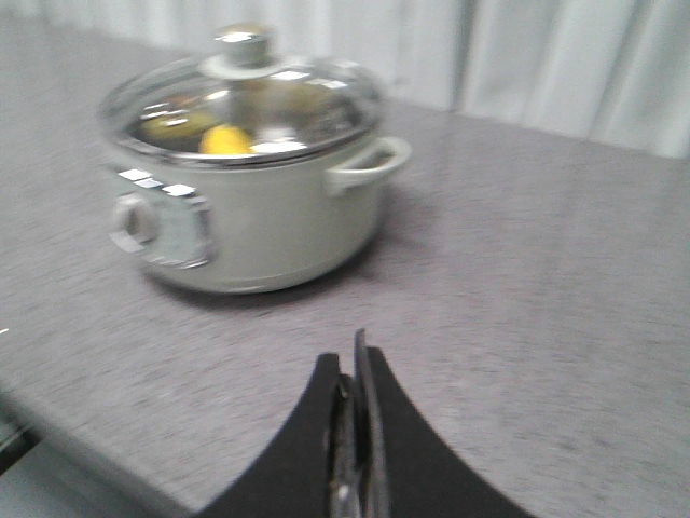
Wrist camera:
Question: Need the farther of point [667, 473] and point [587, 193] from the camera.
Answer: point [587, 193]

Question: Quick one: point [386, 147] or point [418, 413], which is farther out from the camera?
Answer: point [386, 147]

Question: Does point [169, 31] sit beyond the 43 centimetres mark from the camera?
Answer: yep

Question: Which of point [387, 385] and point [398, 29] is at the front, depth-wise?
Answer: point [387, 385]

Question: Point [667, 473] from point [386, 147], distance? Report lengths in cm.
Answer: 29.8 centimetres

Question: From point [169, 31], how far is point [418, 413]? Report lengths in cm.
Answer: 106.7 centimetres

